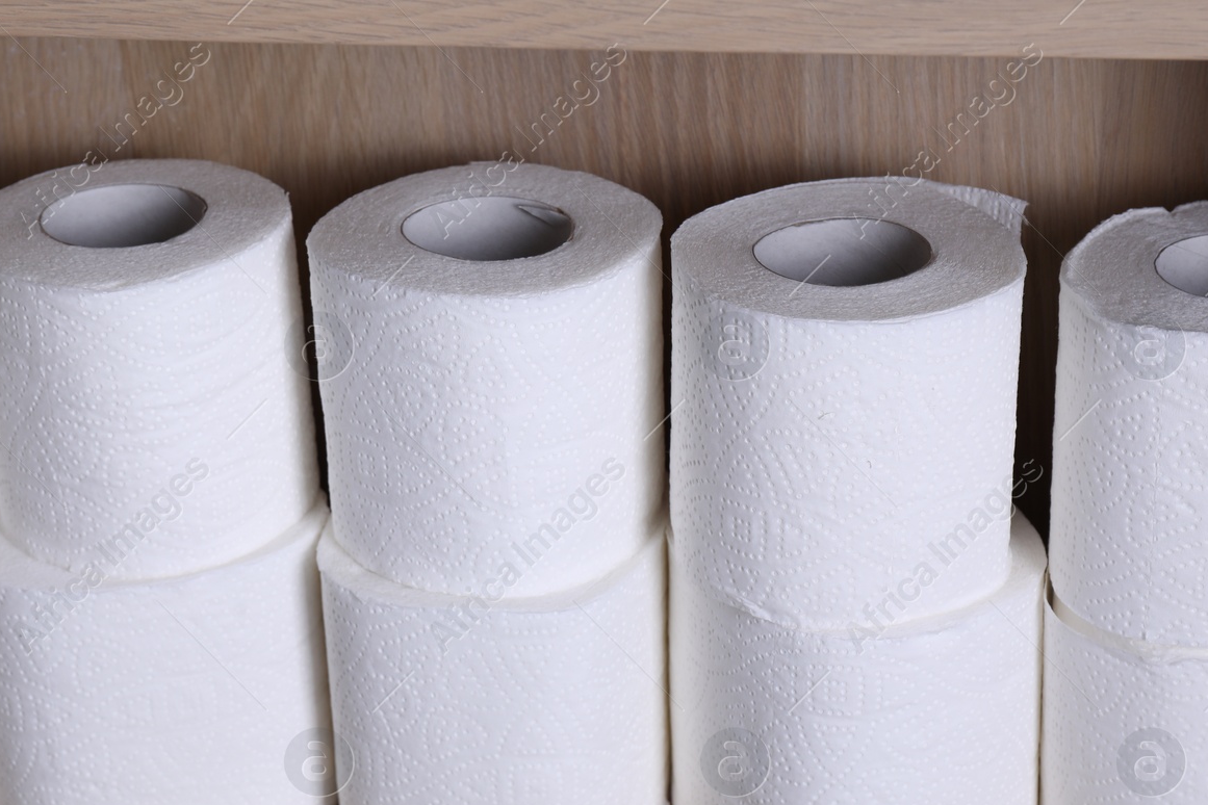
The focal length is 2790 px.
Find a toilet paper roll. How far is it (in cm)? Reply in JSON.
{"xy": [844, 394], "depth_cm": 74.9}
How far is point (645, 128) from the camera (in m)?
0.876
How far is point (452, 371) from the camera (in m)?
0.768
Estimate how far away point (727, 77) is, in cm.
86.3
